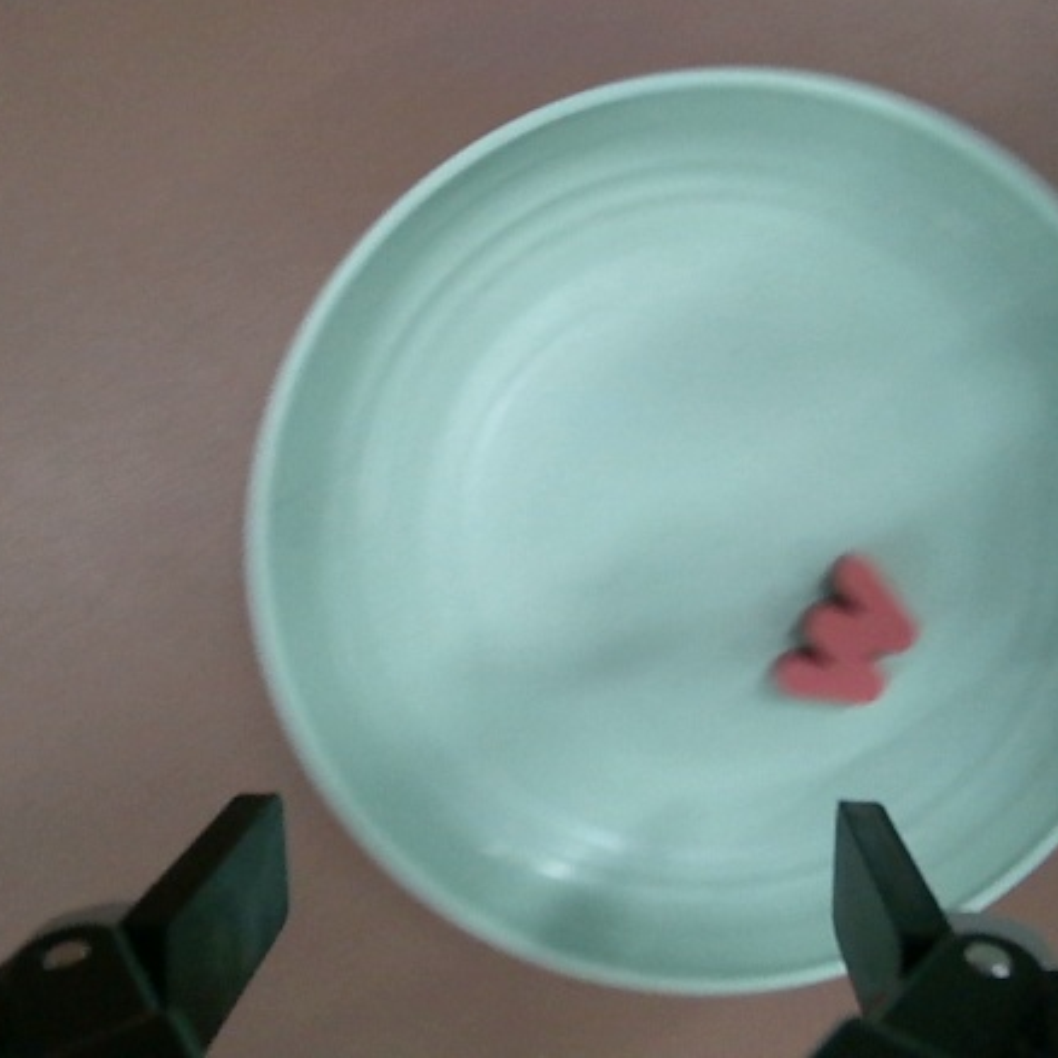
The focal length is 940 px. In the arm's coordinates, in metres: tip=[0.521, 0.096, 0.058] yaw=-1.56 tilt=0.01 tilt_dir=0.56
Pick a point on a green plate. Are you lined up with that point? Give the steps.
Green plate: at (576, 457)
Spot straight below the gripper: (582, 708)
Offset right in the image ≈ 0.000 m
Offset up in the image ≈ 0.059 m
Image right, in the arm's axes = (cos(yaw), sin(yaw)) = (cos(-1.56), sin(-1.56)) = (0.011, -1.000)
Image up, in the arm's axes = (-sin(yaw), cos(yaw)) = (1.000, 0.011)
Move = offset right × image right + offset up × image up = 0.000 × (0.011, -1.000) + 0.059 × (1.000, 0.011) = (0.059, 0.001) m
Target = tip + move = (0.521, 0.096) + (0.059, 0.001) = (0.580, 0.097) m
Distance to move = √(0.059² + 0.001²) = 0.059 m
Lined up (within 0.02 m)? 0.059 ≥ 0.02, so no
